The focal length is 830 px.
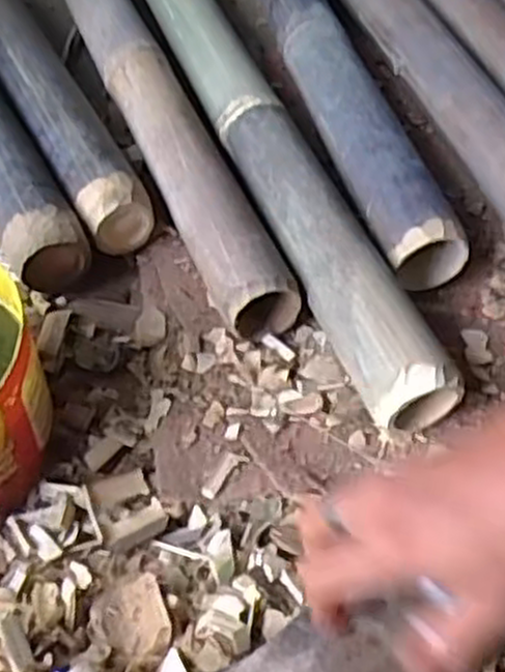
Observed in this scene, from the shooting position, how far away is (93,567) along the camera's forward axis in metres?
0.474

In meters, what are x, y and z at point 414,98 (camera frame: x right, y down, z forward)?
(0.138, -0.203, 0.706)

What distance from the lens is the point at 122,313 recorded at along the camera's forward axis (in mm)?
598

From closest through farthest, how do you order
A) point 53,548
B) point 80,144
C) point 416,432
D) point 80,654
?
point 80,654 < point 53,548 < point 416,432 < point 80,144

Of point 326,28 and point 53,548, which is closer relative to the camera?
point 53,548

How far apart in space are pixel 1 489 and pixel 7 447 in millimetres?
32

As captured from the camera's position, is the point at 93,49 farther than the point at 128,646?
Yes

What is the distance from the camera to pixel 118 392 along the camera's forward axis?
0.557m

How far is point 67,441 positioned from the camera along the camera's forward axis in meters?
0.529

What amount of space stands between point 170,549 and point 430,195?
295mm

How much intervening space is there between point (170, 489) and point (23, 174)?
10.09 inches

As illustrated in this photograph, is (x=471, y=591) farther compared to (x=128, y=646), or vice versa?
(x=128, y=646)

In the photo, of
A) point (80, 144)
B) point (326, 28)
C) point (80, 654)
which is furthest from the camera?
point (326, 28)

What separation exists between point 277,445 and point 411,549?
0.197 metres

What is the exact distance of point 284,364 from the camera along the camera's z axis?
55.5 cm

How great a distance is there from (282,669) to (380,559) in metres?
0.086

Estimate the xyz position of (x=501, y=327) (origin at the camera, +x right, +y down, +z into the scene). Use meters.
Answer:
(0.171, -0.006, 0.587)

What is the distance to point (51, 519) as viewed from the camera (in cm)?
48.9

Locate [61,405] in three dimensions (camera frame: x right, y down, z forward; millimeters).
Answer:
(-127, 46, 550)

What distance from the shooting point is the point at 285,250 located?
568 mm

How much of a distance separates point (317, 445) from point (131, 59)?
14.41 inches

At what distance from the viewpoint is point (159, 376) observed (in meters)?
0.561

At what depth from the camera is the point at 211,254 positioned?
1.823ft
